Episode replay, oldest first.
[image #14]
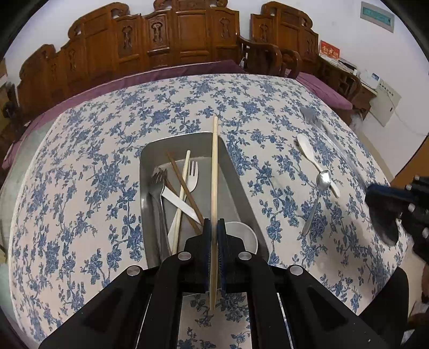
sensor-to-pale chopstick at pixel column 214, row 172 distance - 152 mm
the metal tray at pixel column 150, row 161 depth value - 243 mm
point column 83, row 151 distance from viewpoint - 291 mm
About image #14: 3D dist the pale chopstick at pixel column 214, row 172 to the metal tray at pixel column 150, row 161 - 138 mm
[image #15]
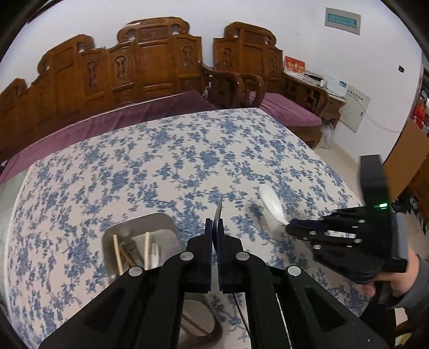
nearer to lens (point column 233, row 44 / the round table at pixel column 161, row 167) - The round table at pixel column 161, row 167
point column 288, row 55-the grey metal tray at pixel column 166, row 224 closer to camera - The grey metal tray at pixel column 166, row 224
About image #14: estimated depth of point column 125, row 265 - 179 mm
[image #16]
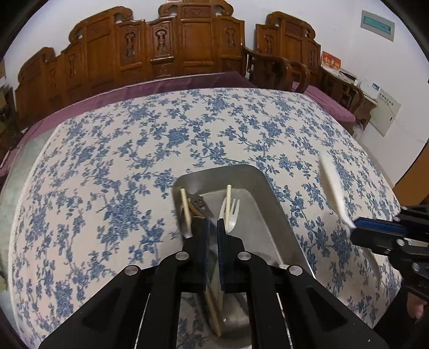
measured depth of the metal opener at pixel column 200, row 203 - 226 mm
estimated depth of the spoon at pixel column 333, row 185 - 101 mm
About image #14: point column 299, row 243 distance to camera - 205 mm
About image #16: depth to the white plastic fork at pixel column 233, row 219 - 220 mm
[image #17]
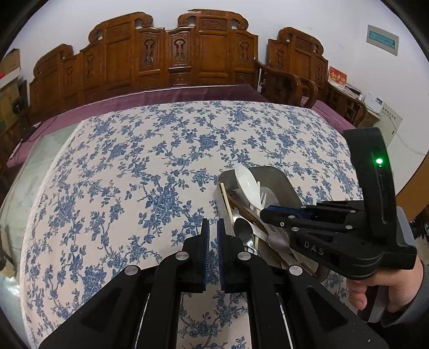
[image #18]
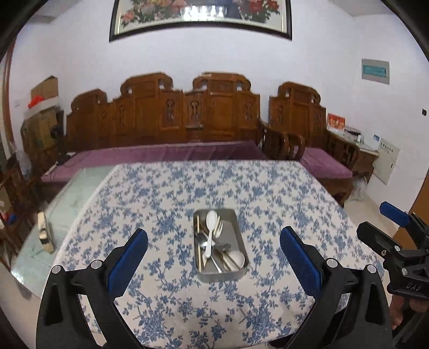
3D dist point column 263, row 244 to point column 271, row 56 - 1613 mm
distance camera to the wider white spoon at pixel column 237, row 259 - 364 mm
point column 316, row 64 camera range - 1161 mm
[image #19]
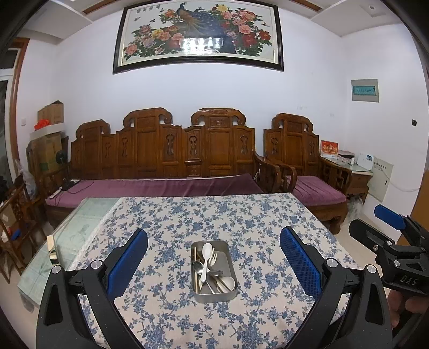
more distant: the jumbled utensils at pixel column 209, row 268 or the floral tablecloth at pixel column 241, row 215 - The floral tablecloth
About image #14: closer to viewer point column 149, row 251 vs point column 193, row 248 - Point column 193, row 248
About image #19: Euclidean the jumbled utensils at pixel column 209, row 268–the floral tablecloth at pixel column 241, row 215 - 369 mm
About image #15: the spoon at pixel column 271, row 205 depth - 234 mm
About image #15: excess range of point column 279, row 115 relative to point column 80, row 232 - 625 mm
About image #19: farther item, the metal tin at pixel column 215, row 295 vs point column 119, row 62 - Point column 119, row 62
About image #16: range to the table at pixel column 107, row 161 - 287 mm
